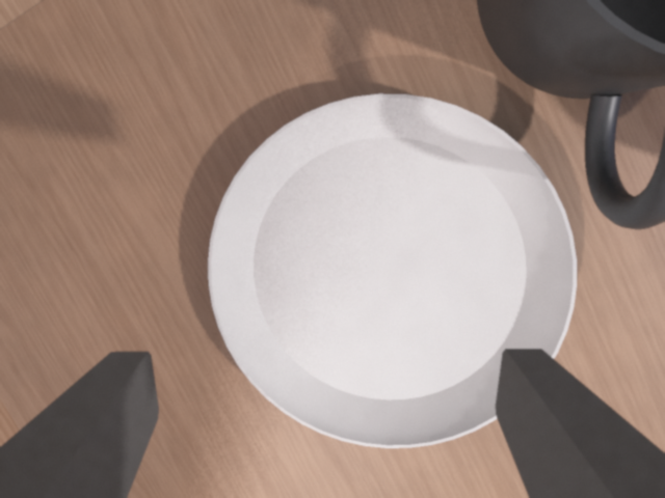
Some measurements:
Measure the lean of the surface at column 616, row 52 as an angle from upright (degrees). 0
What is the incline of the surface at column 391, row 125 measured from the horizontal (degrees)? 38
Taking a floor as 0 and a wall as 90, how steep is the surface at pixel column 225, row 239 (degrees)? 44
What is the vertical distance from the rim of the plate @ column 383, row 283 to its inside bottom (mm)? 13
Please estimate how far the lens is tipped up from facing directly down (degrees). 15
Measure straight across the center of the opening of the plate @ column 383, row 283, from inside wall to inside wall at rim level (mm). 147
